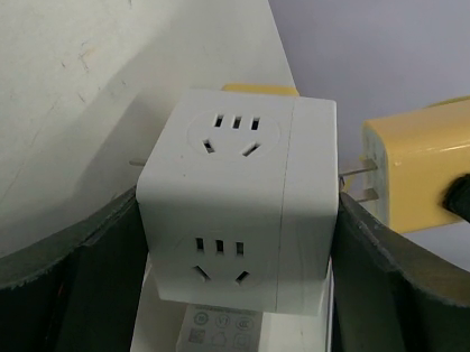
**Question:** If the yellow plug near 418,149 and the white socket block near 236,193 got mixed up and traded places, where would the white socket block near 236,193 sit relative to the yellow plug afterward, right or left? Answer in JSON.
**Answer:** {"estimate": "right"}

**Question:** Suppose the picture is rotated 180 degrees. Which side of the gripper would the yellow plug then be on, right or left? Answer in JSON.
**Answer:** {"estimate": "left"}

